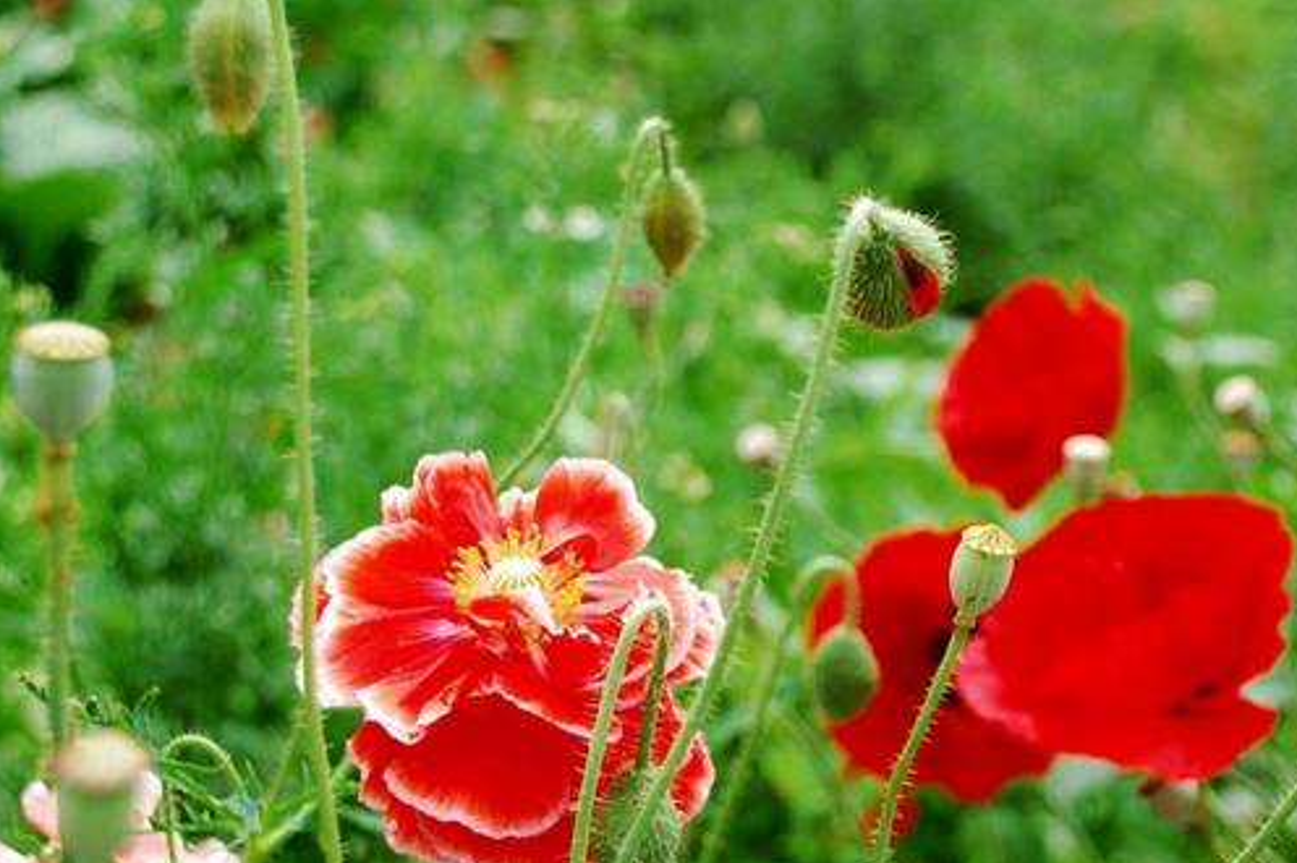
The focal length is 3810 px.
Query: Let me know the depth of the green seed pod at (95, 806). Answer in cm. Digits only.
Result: 57.0
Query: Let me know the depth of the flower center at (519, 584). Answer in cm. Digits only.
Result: 73.7
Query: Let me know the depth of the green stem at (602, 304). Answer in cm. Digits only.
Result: 78.0
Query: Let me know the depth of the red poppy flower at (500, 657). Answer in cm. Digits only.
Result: 72.0
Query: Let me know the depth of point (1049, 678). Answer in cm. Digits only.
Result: 87.3
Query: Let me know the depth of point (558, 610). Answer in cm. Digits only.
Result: 74.1
